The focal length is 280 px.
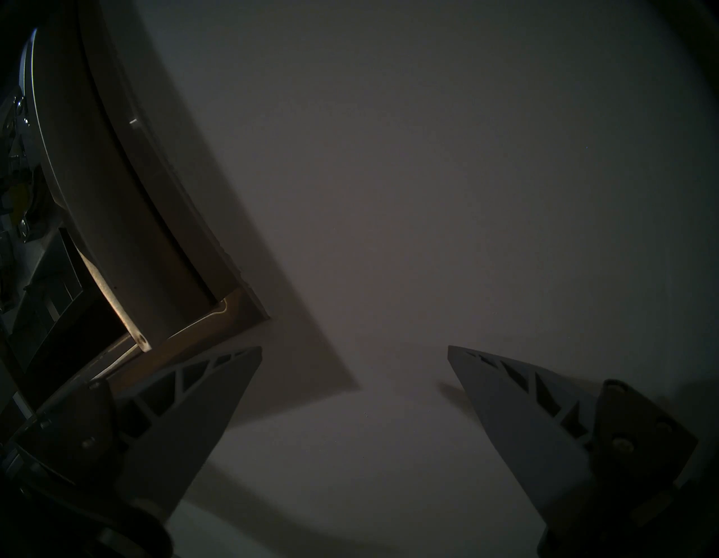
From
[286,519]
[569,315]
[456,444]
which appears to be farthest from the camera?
[286,519]

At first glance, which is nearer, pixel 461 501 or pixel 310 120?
pixel 310 120

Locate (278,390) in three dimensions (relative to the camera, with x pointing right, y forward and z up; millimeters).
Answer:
(-55, 191, -81)

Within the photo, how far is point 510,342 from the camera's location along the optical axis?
0.164m

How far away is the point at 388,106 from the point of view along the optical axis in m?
0.129

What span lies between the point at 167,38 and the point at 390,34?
0.128 metres

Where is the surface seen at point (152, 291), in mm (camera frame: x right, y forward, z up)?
(-105, 131, -8)

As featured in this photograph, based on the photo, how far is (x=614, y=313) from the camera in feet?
0.497

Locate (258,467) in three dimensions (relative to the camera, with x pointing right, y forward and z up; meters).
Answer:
(-0.087, 0.225, -0.171)

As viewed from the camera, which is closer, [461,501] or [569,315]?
[569,315]

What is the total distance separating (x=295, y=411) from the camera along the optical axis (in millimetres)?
197

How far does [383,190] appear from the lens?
0.142 metres

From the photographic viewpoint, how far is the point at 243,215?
0.501 ft

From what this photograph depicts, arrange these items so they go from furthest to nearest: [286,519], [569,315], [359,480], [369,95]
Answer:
[286,519]
[359,480]
[569,315]
[369,95]

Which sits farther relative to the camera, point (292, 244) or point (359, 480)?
point (359, 480)

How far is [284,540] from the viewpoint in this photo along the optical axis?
0.901 feet

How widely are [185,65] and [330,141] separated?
0.316 ft

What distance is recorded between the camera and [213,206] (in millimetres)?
153

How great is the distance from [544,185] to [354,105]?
107 millimetres

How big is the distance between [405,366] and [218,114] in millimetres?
186

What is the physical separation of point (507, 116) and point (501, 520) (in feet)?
1.171

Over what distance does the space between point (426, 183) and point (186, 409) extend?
138mm

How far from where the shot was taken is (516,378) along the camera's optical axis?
0.270 ft
